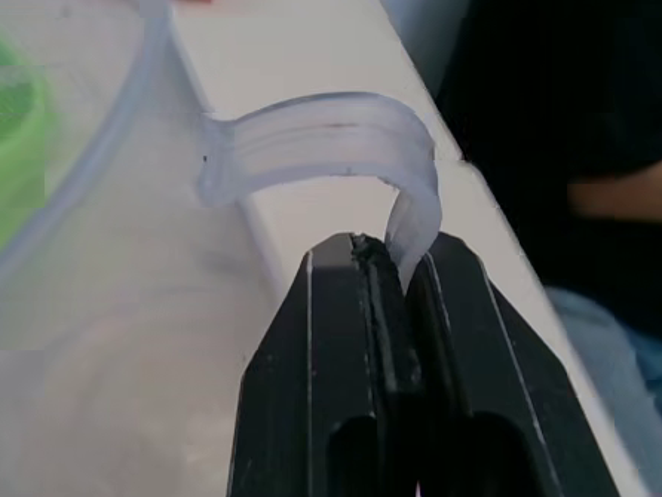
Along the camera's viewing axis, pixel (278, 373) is 62 mm out.
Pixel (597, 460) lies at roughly 57 mm from the camera.
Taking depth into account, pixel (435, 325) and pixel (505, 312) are 9 mm apart.
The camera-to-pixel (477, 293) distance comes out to 69 mm.
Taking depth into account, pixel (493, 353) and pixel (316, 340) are 19 mm apart.
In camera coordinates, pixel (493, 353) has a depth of 62 mm.
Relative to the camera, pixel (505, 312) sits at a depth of 67 mm.
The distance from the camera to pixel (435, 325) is 64 mm.
